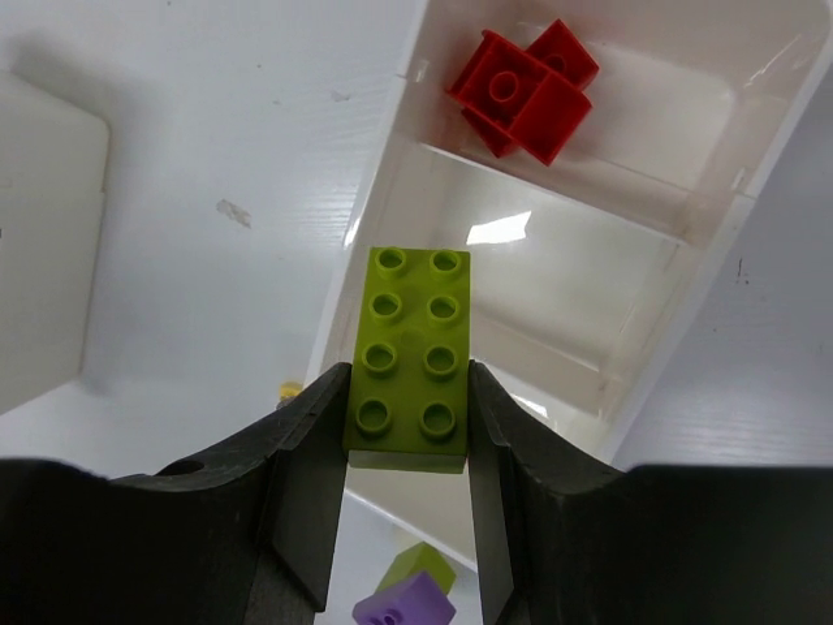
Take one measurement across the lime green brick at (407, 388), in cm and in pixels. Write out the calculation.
True span ≈ 6.5 cm
Opposite edges: (404, 469), (414, 250)
Span in pixels = √((414 − 404)² + (469 − 250)²) = 219 px
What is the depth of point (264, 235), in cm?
35.8
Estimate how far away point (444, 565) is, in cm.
33.7
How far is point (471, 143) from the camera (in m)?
0.28
